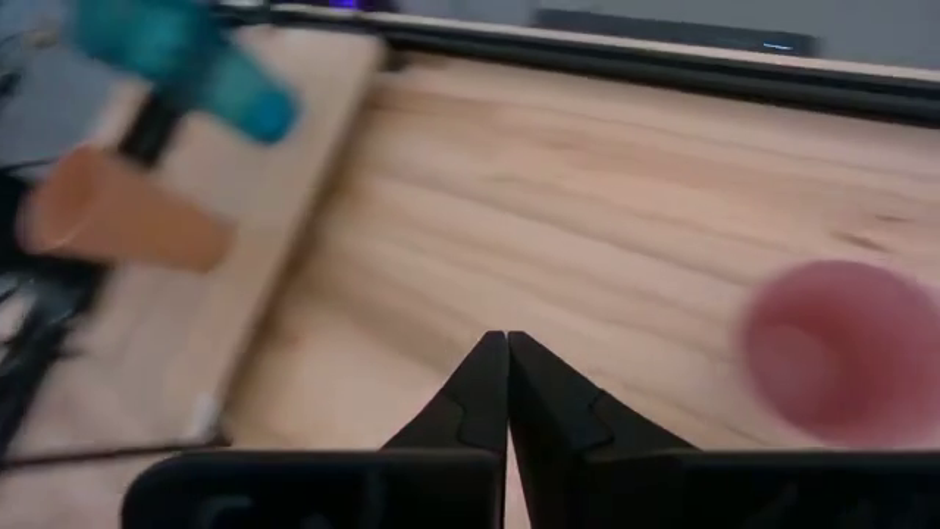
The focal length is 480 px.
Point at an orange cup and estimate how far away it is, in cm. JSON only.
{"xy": [99, 215], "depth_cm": 34.1}
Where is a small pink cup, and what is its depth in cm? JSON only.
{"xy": [840, 338], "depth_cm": 27.4}
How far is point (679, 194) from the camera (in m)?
0.348
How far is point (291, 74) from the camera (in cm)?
48.9
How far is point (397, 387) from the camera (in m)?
0.393
